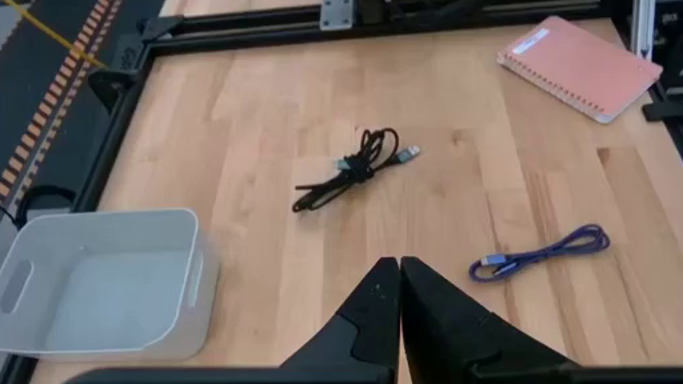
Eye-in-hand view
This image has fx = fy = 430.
Operator: How far is the spot at x=210, y=111 from me, looking through this camera? Use centimeters. Roughly is fine.
Robot: 65 cm
Operator: What is the true 3D distance from the spot at x=10, y=204 to the spot at x=204, y=352? Use centimeters. Roughly is fine.
Robot: 171 cm
Operator: What's the depth of the spot at x=204, y=352 in this frame? Use centimeters. Roughly is fine.
Robot: 44 cm
Operator: Compare the depth of the spot at x=659, y=195 and the spot at x=10, y=204. Which is farther?
Robot: the spot at x=10, y=204
